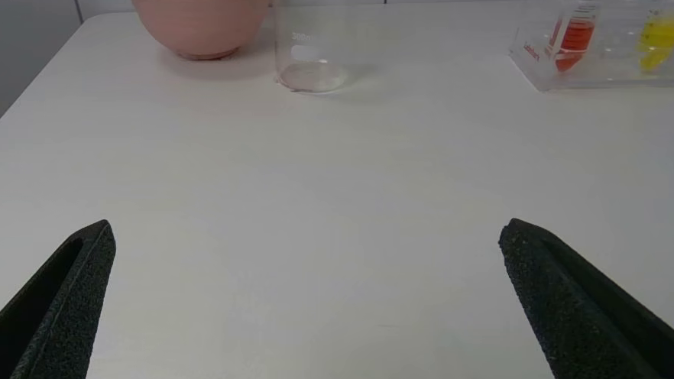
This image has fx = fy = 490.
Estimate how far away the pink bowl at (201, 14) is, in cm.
49.4
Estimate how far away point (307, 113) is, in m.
0.433
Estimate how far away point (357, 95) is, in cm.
45.4
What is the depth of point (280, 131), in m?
0.414
